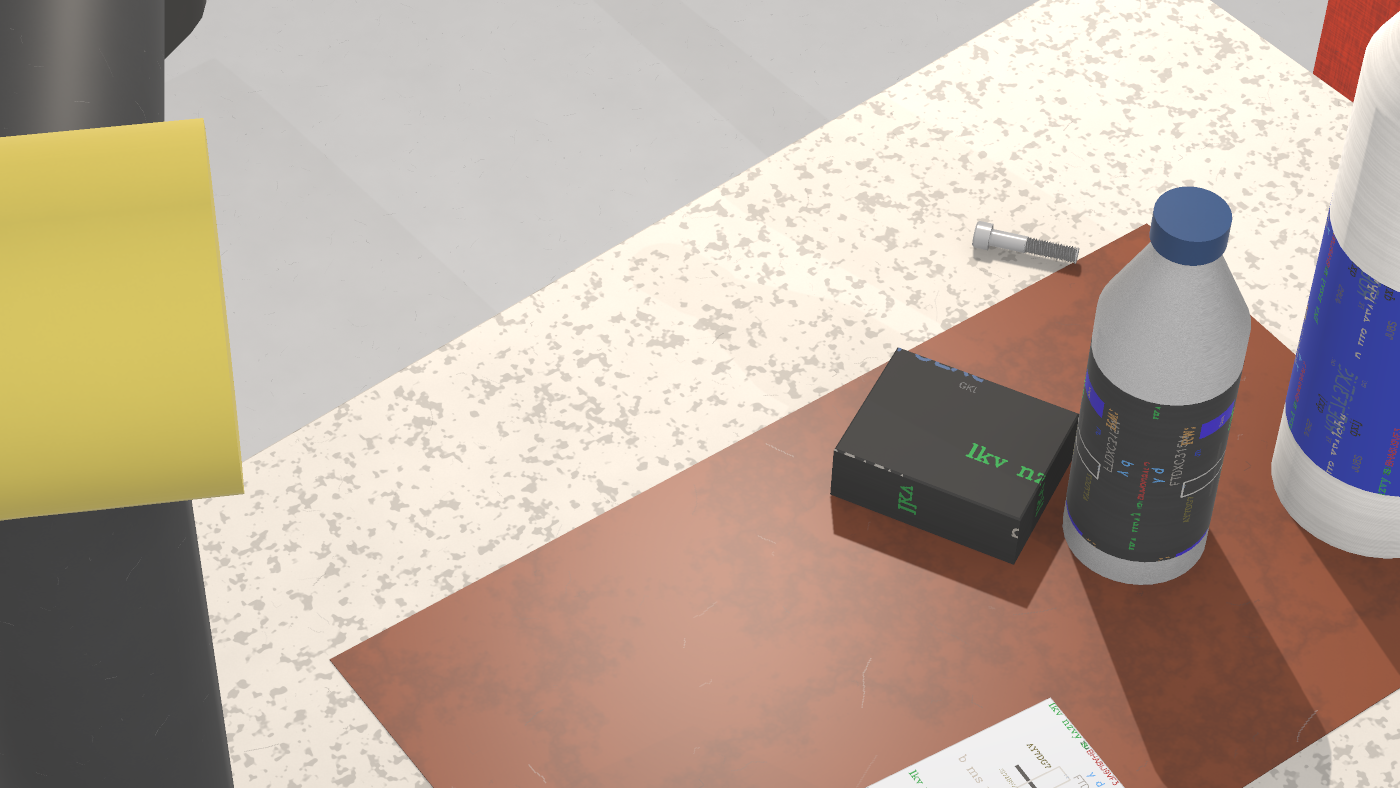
What is the distance between the camera and the bottle near x=1158, y=398, in metres?
Answer:
about 1.3 m
Tell me the distance from the viewpoint to the box near x=954, y=455. (in metres)
Answer:
about 1.4 m
Figure out whether the spot at x=173, y=65 or the bolt near x=1020, y=243 is nearer the camera.
Answer:
the bolt near x=1020, y=243
